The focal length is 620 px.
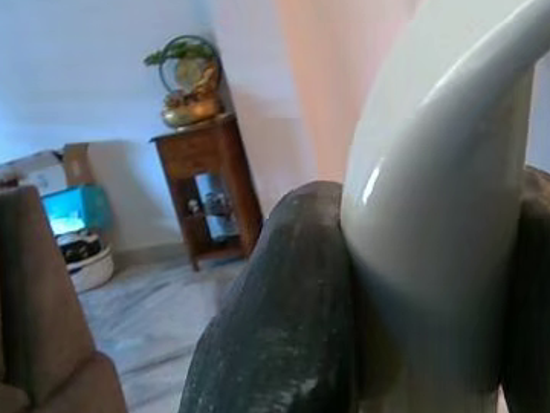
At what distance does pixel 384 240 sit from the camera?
69 millimetres

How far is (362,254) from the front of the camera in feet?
0.24

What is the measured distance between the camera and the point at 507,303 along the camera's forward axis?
72mm

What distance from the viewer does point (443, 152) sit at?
0.06 m

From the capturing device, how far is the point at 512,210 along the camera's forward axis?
0.07 metres

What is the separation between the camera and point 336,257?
0.07 metres

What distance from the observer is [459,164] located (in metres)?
0.06

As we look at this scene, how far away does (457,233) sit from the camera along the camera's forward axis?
2.56 inches

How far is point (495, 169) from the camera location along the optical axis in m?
0.06
